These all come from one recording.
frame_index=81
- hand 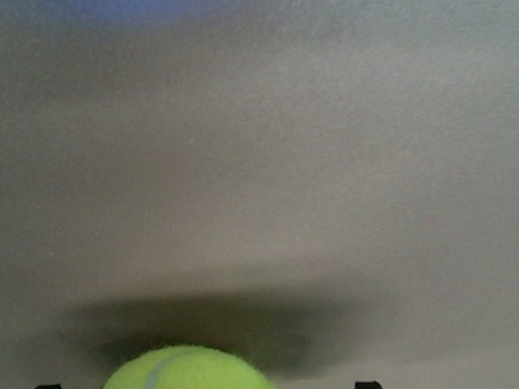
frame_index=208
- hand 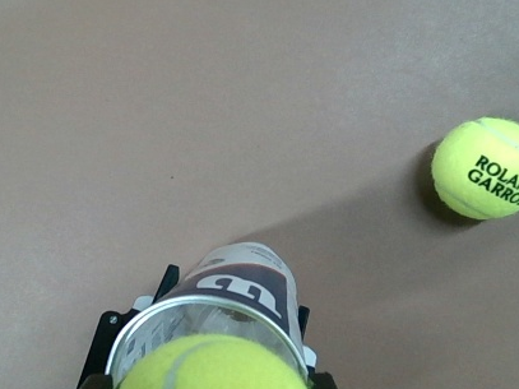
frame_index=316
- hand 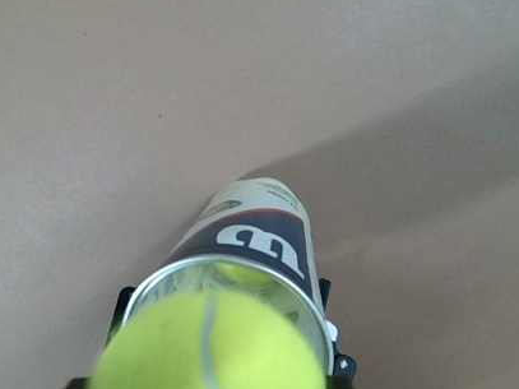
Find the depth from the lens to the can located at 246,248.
approx. 0.181 m
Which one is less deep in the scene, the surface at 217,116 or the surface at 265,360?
the surface at 265,360
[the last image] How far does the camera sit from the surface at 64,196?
approx. 0.381 m
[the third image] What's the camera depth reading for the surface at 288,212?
approx. 0.267 m
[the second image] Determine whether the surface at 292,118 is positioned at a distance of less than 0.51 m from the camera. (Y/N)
Y
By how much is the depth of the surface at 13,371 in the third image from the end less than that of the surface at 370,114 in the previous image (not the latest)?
0.224 m
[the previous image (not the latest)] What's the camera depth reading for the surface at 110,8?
approx. 0.381 m
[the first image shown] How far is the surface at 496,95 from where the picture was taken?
approx. 0.128 m
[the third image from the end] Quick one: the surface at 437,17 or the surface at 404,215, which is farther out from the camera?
the surface at 404,215
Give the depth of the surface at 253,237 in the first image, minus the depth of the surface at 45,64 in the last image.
-0.223 m
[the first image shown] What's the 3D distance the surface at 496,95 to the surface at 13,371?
approx. 0.162 m
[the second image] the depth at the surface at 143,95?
approx. 0.382 m
